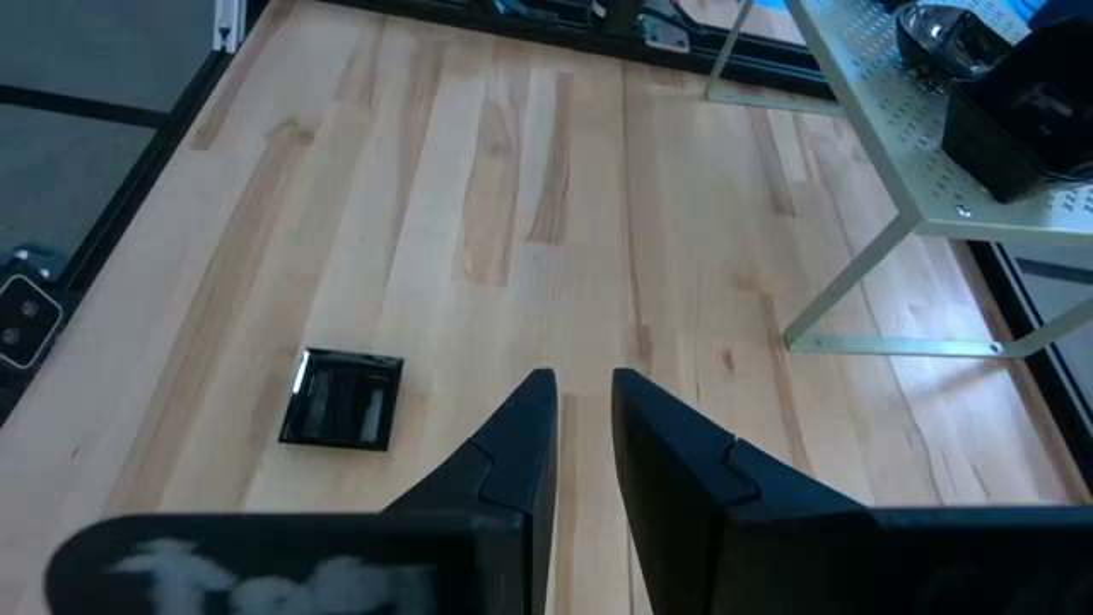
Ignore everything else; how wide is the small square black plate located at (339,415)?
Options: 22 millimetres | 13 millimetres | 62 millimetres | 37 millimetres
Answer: 62 millimetres
